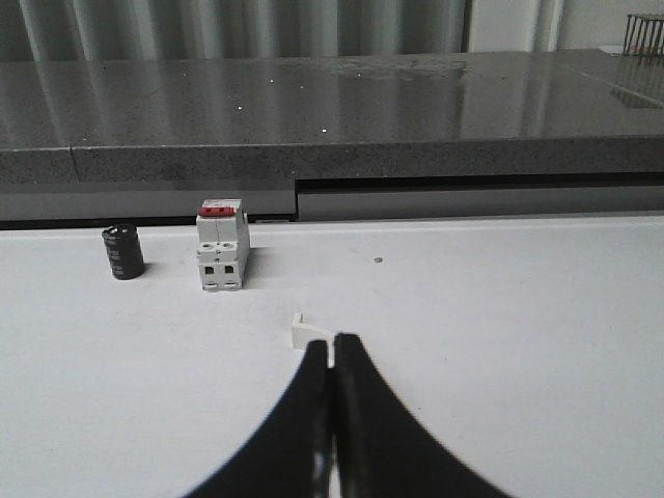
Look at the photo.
Between point <412, 291> and point <191, 169>, what's closest to the camera? Answer in a sentence.
=> Point <412, 291> sits closer.
which is nearer, point <376, 186> or point <173, 369>
Answer in a sentence.
=> Point <173, 369> is nearer.
Distance of point <46, 149> from the lens? Answer in a sentence.
=> The camera is 0.530 m from point <46, 149>.
What depth does the camera see point <647, 208> at? Answer in a sentence.
=> Point <647, 208> sits about 0.593 m away.
